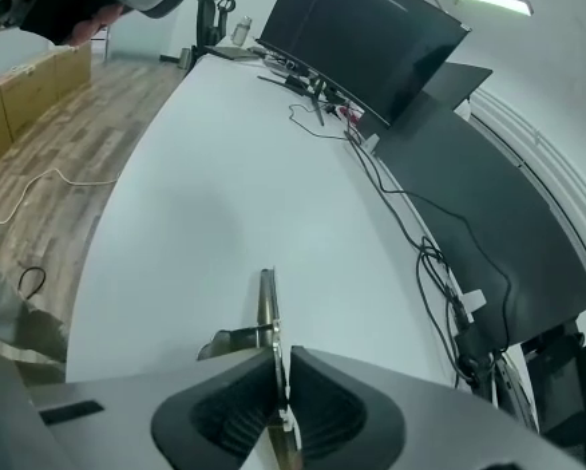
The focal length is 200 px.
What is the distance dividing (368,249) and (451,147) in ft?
1.208

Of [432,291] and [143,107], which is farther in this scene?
[143,107]

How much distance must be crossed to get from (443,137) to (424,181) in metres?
0.123

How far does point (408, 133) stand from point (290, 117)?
0.336 metres

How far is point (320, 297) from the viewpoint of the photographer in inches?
7.89

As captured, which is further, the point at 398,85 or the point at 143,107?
the point at 143,107

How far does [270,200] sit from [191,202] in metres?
0.097

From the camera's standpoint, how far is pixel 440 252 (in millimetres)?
398

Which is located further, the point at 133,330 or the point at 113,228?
the point at 113,228

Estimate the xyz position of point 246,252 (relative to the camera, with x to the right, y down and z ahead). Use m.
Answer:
(-0.045, 0.017, 0.194)

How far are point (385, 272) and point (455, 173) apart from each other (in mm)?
327

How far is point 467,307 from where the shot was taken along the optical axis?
1.045 ft

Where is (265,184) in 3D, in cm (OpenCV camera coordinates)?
(-3.7, -7.0, 27.1)

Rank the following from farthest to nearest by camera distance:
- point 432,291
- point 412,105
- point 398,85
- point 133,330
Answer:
point 412,105 → point 398,85 → point 432,291 → point 133,330

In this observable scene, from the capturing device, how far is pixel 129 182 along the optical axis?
0.571 feet

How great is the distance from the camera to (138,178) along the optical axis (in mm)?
182

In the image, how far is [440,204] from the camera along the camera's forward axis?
41.5 centimetres

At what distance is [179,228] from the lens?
0.175 metres

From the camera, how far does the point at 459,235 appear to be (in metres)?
0.369

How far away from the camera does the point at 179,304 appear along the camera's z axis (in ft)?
0.450

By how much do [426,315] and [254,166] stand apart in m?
0.343

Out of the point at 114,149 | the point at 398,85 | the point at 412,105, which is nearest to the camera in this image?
the point at 398,85

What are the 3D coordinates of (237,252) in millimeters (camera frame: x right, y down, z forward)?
(-53, 16, 189)
